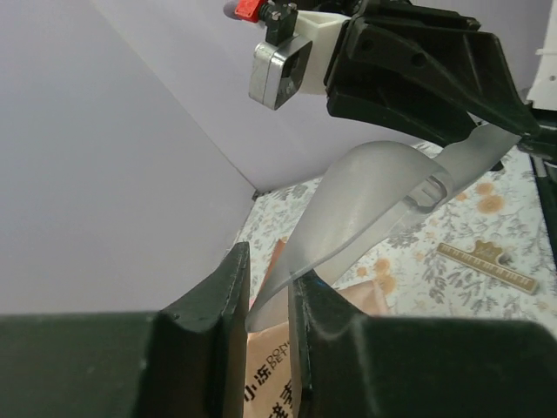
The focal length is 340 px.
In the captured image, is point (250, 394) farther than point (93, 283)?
No

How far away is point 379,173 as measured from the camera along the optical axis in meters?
0.140

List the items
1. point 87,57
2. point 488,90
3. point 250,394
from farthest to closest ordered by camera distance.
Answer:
1. point 87,57
2. point 250,394
3. point 488,90

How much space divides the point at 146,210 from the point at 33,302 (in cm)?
30.7

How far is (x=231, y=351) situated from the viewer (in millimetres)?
69

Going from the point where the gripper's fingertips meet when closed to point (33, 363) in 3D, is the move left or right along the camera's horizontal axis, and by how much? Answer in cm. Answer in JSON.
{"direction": "left", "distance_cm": 2.0}

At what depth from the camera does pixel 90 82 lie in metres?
0.796

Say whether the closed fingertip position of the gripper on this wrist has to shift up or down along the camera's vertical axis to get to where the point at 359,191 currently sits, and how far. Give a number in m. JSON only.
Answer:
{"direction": "up", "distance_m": 0.026}

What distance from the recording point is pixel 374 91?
24.7 cm

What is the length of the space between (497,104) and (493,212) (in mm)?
409

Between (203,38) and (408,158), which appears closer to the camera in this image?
(408,158)

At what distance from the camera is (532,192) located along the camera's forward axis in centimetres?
52.6

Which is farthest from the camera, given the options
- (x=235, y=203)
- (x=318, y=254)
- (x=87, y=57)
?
(x=235, y=203)

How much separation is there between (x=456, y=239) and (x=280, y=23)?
18.89 inches

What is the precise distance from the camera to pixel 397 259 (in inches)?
23.45

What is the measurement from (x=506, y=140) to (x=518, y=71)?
61.2 cm

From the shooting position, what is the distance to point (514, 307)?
43.2 centimetres

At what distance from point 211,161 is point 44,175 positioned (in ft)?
1.496

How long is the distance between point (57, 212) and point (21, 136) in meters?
0.163

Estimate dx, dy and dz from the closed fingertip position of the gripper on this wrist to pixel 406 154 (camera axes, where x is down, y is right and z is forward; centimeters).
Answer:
(-4.3, 6.0, -0.2)

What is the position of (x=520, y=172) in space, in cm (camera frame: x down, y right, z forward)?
(-6.6, 41.5, 56.2)

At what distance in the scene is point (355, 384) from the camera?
0.033 m

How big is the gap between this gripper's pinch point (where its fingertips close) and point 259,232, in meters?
0.799

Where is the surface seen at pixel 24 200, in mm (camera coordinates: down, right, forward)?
(-22, -478, 653)

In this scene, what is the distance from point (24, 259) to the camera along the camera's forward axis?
0.633 metres

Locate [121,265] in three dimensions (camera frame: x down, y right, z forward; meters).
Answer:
(0.120, -0.340, 0.769)

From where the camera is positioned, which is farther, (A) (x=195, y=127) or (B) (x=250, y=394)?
(A) (x=195, y=127)
